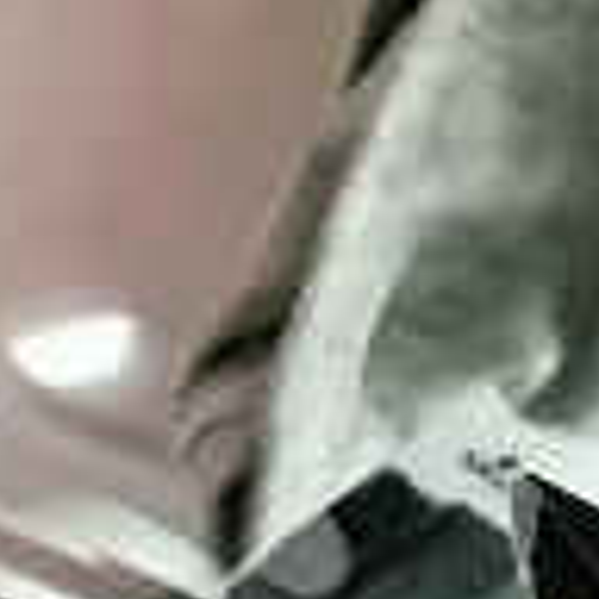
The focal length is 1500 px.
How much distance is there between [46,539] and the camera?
27.2 cm

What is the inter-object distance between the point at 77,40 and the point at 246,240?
7.8cm

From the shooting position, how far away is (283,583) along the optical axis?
0.39 m

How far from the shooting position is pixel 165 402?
0.930 ft

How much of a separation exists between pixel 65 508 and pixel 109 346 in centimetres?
3.6

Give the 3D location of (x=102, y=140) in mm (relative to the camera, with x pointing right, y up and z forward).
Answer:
(-29, 24, 221)

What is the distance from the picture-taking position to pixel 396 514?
0.44m

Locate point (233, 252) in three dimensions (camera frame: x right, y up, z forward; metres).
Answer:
(-0.012, 0.009, 0.273)

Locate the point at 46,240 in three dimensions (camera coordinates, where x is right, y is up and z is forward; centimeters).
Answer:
(-3.8, 0.9, 22.3)

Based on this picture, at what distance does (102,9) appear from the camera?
0.20m

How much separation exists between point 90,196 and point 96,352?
0.04 metres

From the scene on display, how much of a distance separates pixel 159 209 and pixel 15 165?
0.04 m

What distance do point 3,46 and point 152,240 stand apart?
62mm

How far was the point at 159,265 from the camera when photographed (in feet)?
0.83

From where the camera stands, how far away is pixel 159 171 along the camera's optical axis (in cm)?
23.9

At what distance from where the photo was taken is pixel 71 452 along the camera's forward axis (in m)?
0.26

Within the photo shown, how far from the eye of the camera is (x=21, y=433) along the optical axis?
0.25 metres
